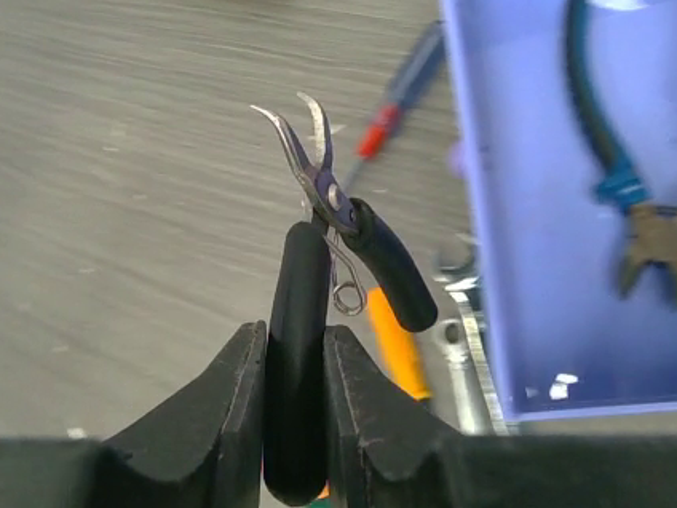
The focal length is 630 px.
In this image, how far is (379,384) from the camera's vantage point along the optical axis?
10.4 cm

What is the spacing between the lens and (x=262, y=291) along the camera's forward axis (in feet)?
1.423

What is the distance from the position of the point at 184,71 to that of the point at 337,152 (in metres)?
0.159

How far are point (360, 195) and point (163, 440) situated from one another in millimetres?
353

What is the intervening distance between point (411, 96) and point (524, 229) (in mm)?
154

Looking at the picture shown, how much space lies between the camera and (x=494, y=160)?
0.309m

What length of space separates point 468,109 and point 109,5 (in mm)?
427

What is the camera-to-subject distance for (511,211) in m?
0.301

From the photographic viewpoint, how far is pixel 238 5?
1.626 feet

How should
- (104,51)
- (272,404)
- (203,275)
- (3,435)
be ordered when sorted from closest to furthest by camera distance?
(272,404), (203,275), (3,435), (104,51)

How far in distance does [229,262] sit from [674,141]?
28.6cm

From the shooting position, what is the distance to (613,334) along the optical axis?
0.900 ft

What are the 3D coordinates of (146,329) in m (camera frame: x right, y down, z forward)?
(-0.144, 0.057, 0.460)

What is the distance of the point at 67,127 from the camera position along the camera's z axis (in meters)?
0.531

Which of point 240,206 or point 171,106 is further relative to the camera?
point 171,106

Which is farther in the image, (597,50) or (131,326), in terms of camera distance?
(131,326)

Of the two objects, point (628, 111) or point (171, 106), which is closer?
point (628, 111)

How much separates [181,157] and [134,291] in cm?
10.9

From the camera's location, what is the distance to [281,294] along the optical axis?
0.139 m

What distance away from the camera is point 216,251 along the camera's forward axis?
0.454 meters

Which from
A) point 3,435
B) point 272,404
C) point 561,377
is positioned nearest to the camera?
point 272,404

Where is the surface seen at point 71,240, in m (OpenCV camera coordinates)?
(-0.220, -0.011, 0.503)

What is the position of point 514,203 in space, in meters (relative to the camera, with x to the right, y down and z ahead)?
(0.083, -0.024, 0.302)
